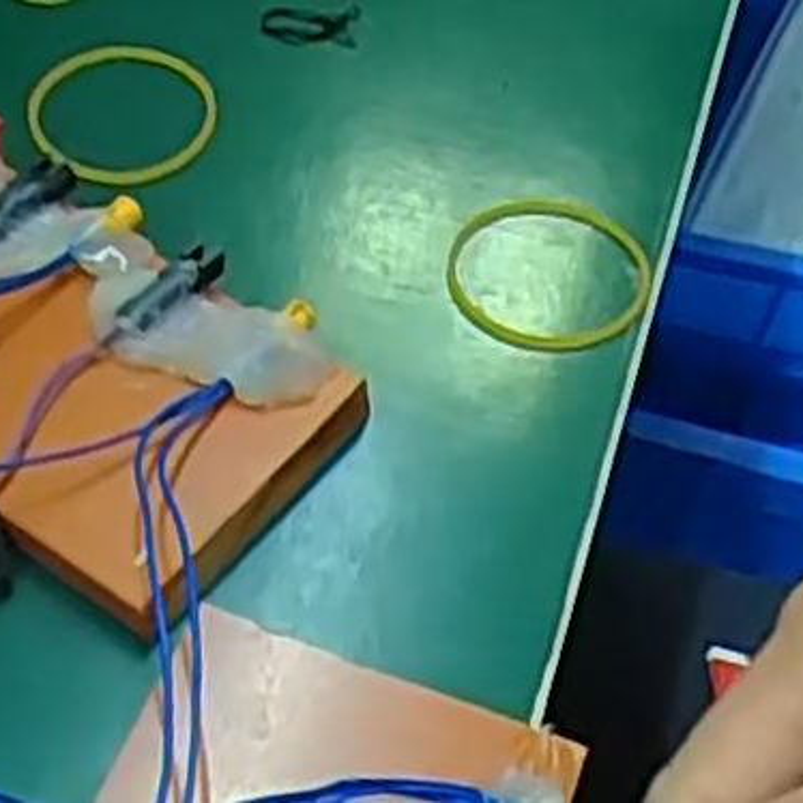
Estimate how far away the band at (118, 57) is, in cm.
37.8
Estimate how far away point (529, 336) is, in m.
0.34
